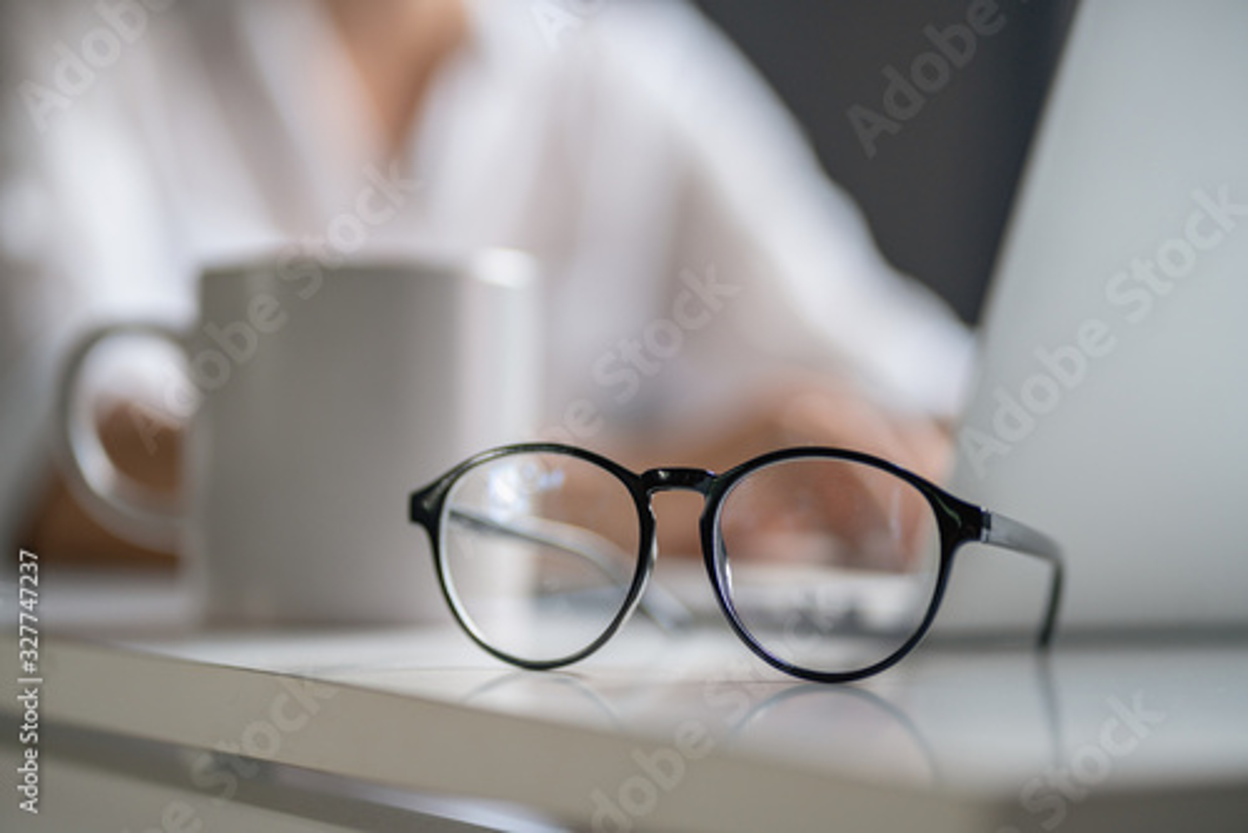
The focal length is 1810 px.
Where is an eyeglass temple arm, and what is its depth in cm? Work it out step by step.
Location: (585, 549)
Opposite edges: (450, 510), (692, 614)
Size in pixels = √((692 − 450)² + (614 − 510)²) = 263 px
Actual size ≈ 6.4 cm
Depth = focal length × actual size ÷ size in pixels = 1810 × 6.4 ÷ 263 = 44.0 cm
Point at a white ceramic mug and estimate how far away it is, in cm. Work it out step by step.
Location: (325, 430)
Opposite edges: (136, 539), (535, 285)
Size in pixels = √((535 − 136)² + (539 − 285)²) = 473 px
Actual size ≈ 11.0 cm
Depth = focal length × actual size ÷ size in pixels = 1810 × 11.0 ÷ 473 = 42.1 cm
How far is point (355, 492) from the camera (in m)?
0.416
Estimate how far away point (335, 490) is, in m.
0.416
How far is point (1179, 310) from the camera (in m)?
0.378
